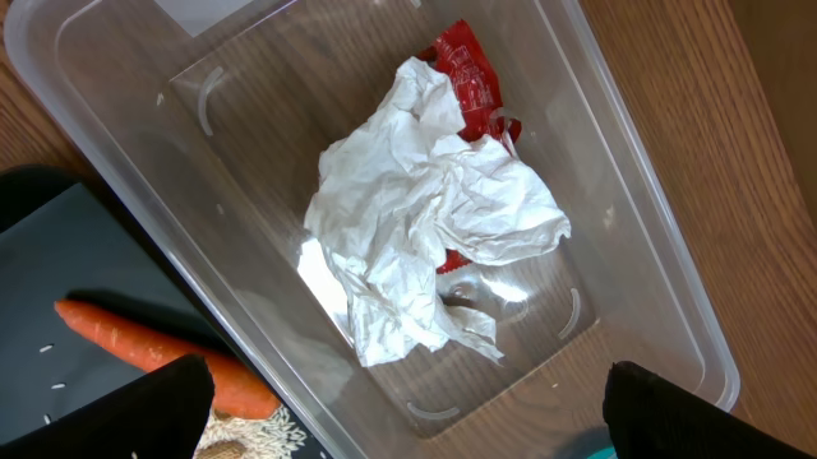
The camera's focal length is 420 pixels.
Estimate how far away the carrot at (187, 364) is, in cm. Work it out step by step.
Physical span ≈ 13.1 cm
Edge pixels: (66, 300), (275, 410)
Apparent span = sqrt((275 - 66)^2 + (410 - 300)^2) = 236 px
Depth = focal length * physical span / apparent span = 420 * 13.1 / 236 = 23.3 cm
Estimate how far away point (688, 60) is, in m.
0.288
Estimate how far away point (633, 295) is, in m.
0.313
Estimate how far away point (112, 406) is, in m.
0.067
